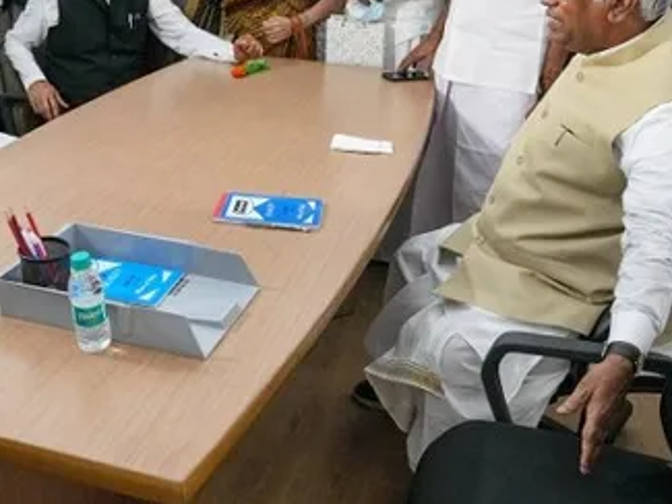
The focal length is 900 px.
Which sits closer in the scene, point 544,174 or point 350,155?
point 544,174

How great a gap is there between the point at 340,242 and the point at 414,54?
1.53 m

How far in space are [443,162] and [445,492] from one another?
5.84 feet

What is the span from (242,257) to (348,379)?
1.14 m

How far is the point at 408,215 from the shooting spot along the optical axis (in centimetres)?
314

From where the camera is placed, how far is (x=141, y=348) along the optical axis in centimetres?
124

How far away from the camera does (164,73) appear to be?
106 inches

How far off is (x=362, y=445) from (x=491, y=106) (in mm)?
1149

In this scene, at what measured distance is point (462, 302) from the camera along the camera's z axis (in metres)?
1.77

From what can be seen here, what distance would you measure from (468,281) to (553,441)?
15.3 inches

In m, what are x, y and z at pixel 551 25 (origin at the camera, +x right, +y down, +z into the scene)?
(0.41, -0.43, 1.74)

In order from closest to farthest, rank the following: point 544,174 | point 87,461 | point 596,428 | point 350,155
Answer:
point 87,461 < point 596,428 < point 544,174 < point 350,155

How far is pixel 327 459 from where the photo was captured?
2231 mm

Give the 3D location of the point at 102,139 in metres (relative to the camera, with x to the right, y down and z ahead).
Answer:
(-0.55, -0.26, 2.07)

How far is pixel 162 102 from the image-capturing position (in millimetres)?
2390

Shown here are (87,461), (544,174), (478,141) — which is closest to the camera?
(87,461)

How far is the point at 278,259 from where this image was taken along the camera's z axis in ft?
4.99

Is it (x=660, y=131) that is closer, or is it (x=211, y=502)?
(x=660, y=131)

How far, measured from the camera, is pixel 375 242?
5.40ft

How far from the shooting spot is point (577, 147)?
161 cm

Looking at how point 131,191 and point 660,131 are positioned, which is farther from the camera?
point 131,191

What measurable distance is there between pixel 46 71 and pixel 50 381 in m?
2.01

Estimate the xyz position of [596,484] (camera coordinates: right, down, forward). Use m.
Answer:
(0.39, 0.35, 1.41)
